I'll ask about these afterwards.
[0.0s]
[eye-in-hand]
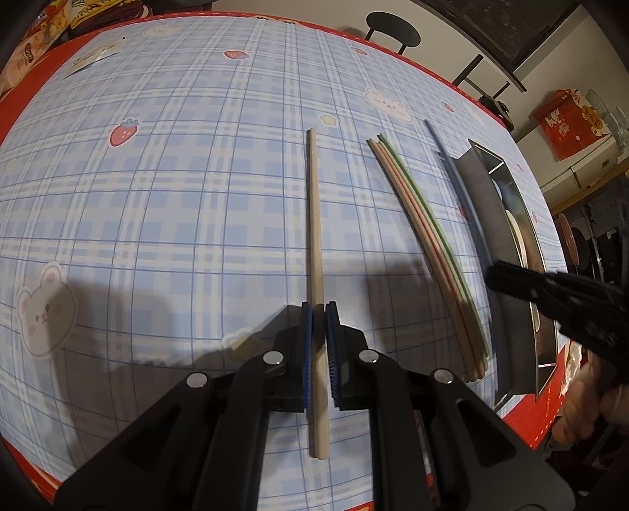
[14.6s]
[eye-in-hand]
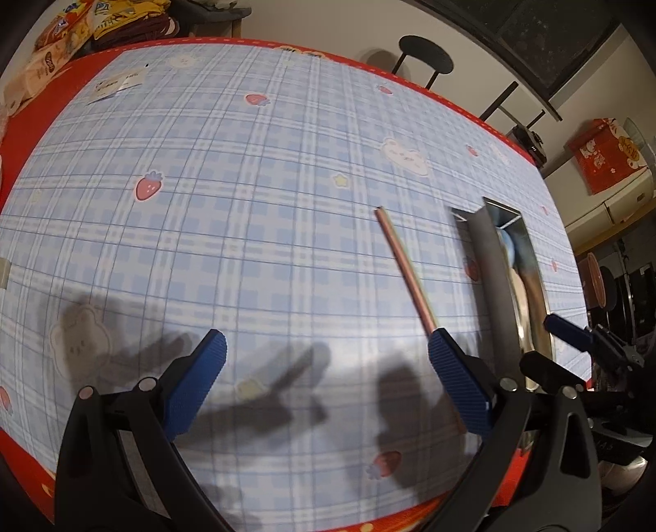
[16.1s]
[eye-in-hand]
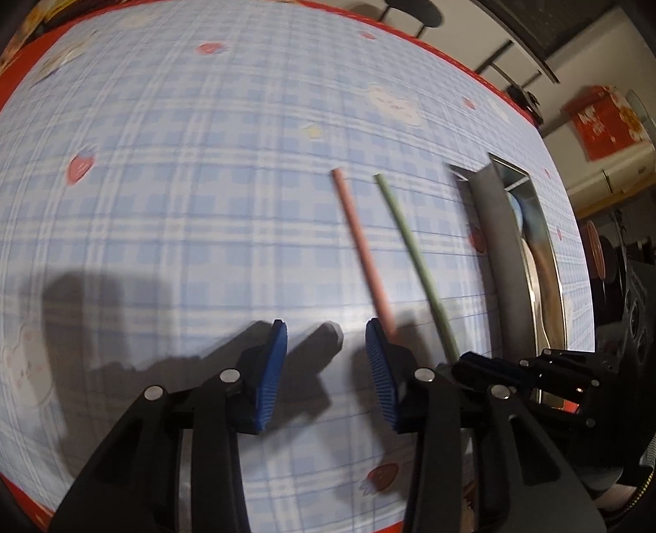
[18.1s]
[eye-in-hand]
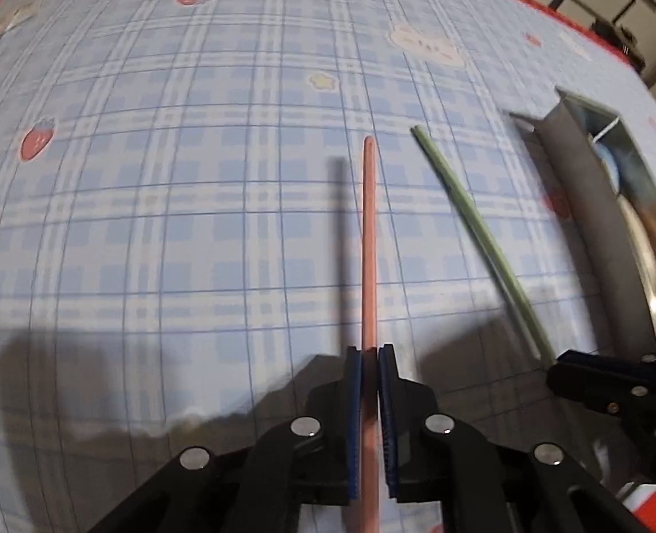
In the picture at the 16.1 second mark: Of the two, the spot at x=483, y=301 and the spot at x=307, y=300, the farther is the spot at x=483, y=301.
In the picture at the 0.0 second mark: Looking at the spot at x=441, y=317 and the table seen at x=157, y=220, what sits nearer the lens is the table seen at x=157, y=220.
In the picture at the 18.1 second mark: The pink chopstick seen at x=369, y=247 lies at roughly 14.3 centimeters from the camera.
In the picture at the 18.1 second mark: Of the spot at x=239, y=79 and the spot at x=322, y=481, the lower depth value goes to the spot at x=322, y=481.
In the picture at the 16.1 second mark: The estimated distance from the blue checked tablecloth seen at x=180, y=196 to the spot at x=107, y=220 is 4.9 centimeters.
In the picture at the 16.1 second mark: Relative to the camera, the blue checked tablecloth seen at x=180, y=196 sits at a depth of 12.8 centimeters.
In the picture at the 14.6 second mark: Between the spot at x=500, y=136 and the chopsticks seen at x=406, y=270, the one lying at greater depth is the spot at x=500, y=136.
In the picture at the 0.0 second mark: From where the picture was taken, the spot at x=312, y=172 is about 16.2 centimeters away.
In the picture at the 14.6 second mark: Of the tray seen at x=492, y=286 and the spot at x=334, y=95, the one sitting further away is the spot at x=334, y=95.
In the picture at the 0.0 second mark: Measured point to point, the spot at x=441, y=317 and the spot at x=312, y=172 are 14.2 centimeters apart.
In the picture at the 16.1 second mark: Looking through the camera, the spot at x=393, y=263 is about 16.7 centimeters away.
